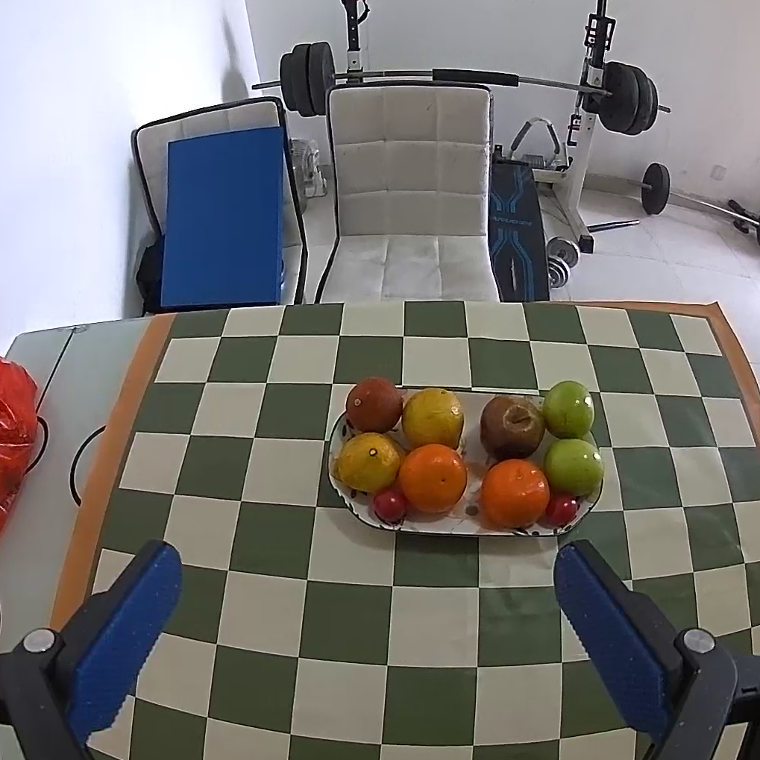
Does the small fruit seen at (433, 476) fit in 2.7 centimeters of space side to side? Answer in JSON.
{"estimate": false}
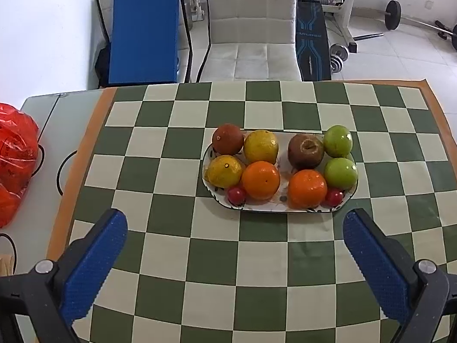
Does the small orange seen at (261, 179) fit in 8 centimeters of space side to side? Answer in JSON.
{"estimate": true}
